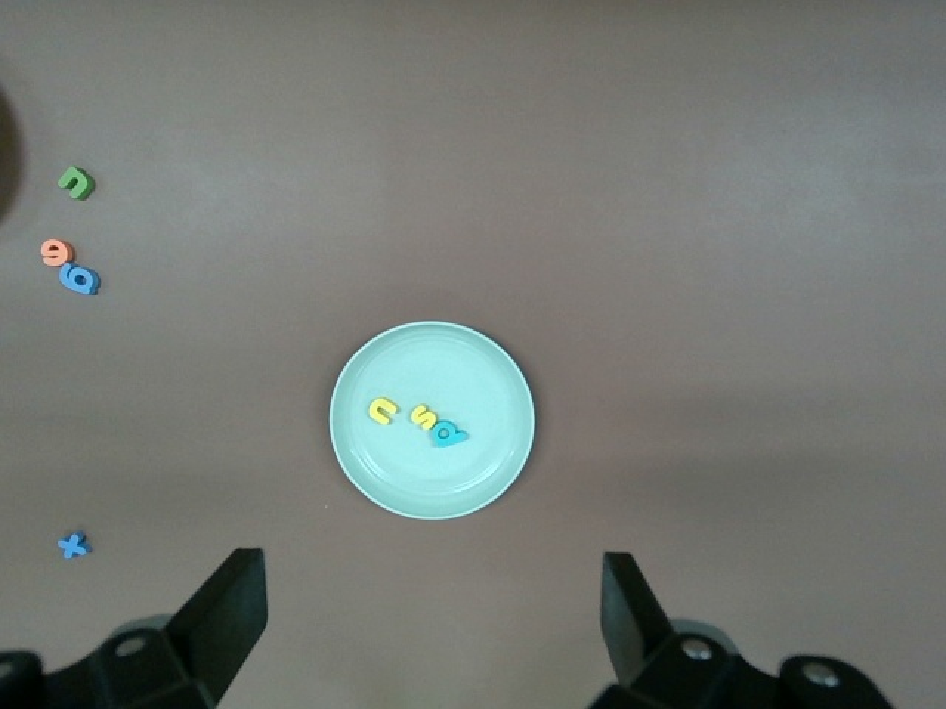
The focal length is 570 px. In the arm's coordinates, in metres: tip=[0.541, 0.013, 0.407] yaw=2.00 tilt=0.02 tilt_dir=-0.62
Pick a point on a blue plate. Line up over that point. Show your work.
Blue plate: pixel (441, 471)
Going straight down, the gripper lands at: (468, 366)
Offset right in the image ≈ -0.030 m
Offset up in the image ≈ -0.109 m
Image right, in the arm's axes = (cos(yaw), sin(yaw)) = (cos(2.00), sin(2.00)) = (-0.416, 0.909)
Image up, in the arm's axes = (-sin(yaw), cos(yaw)) = (-0.909, -0.416)
Move = offset right × image right + offset up × image up = -0.030 × (-0.416, 0.909) + (-0.109) × (-0.909, -0.416) = (0.112, 0.018) m
New position = tip + move = (0.541, 0.013) + (0.112, 0.018) = (0.653, 0.031) m
Length of the move = √(0.112² + 0.018²) = 0.113 m
Lined up already (within 0.02 m)? 0.113 ≥ 0.02, so no
